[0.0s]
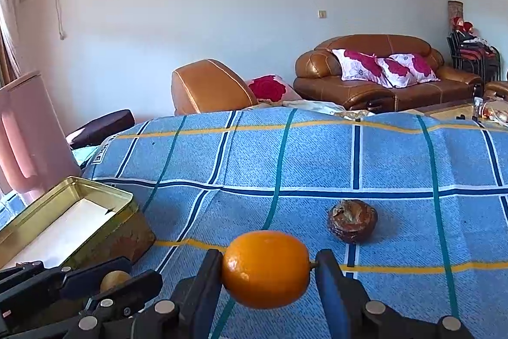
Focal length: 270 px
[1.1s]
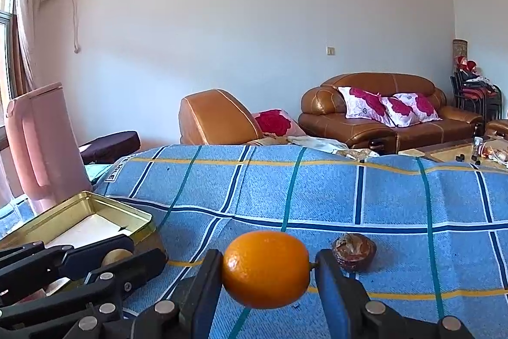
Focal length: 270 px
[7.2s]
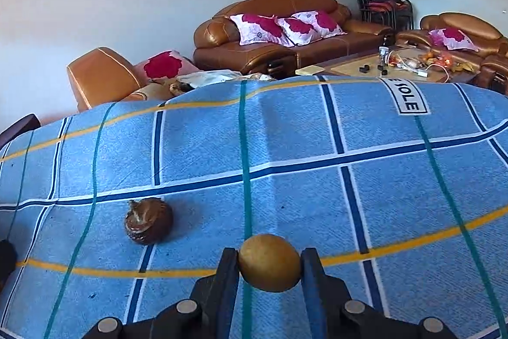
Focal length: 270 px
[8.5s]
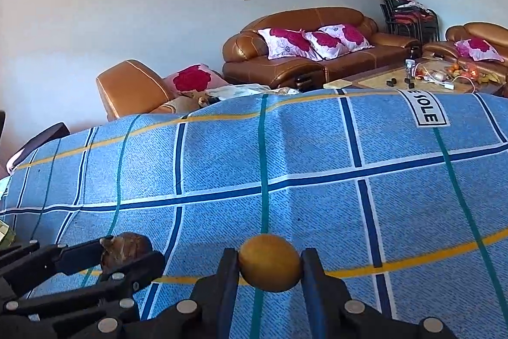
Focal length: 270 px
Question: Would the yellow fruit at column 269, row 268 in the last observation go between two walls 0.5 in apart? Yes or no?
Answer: no

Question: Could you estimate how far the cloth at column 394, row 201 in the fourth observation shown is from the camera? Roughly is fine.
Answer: approx. 7 in

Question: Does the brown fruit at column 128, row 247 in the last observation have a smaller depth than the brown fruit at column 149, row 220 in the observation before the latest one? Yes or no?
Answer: yes

